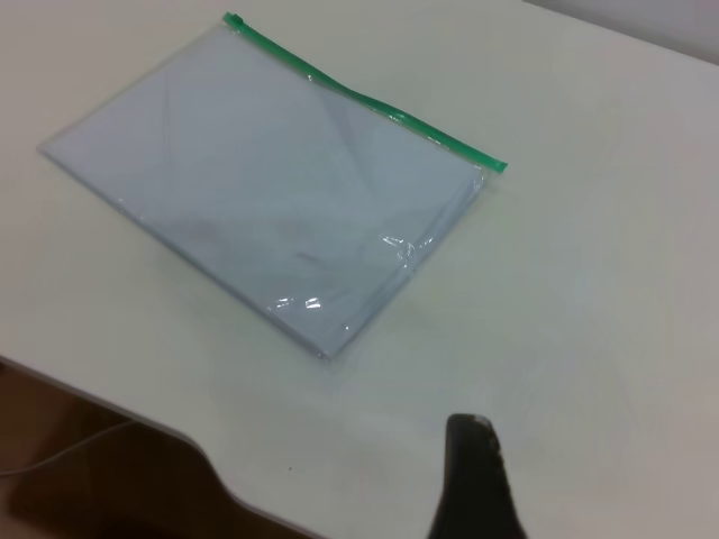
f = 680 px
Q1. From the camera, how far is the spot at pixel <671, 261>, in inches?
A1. 22.3 in.

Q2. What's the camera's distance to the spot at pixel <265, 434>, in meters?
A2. 0.470 m.

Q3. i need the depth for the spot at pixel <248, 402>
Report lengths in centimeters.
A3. 48.0 cm.

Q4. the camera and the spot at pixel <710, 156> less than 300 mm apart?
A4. No.

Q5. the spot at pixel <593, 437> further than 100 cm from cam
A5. No.

